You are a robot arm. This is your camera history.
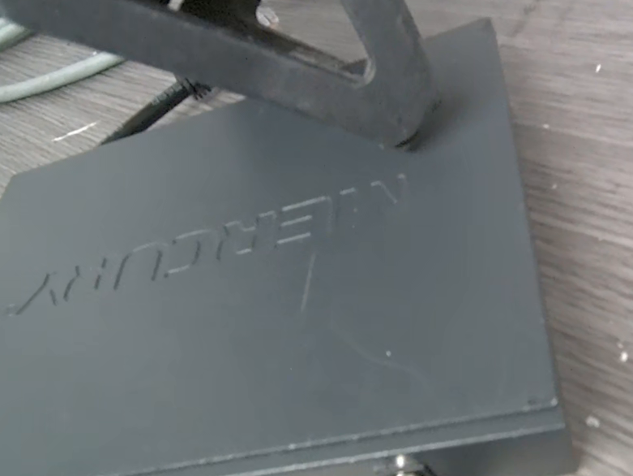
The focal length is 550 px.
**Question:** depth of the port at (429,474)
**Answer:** ~94 mm

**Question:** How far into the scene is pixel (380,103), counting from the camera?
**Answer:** ~121 mm

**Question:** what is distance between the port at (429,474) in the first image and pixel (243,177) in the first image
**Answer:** ~87 mm

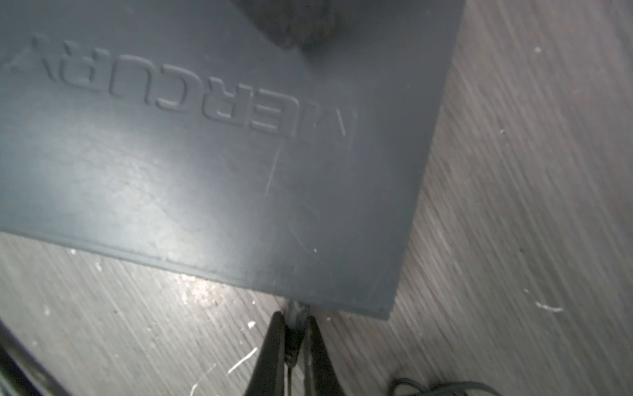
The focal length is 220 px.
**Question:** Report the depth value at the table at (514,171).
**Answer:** ~94 mm

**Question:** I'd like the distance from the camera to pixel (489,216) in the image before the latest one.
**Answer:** ~106 mm

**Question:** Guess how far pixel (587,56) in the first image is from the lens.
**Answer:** ~149 mm

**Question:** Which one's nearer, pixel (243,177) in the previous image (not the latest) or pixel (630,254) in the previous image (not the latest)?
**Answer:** Pixel (630,254) in the previous image (not the latest)

